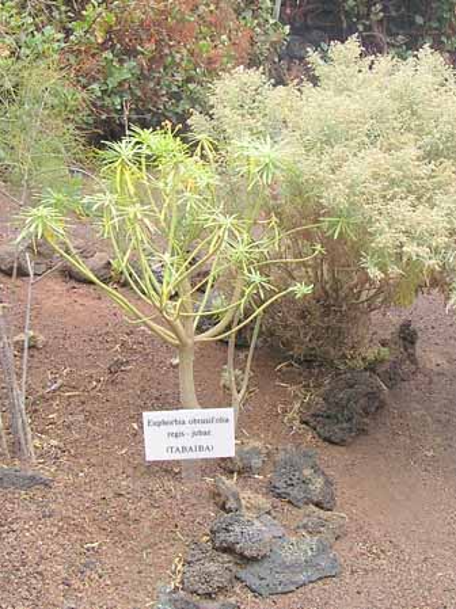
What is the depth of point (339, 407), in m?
4.04
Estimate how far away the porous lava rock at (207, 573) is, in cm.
303.9
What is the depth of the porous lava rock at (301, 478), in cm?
355.3
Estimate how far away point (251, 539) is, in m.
3.11
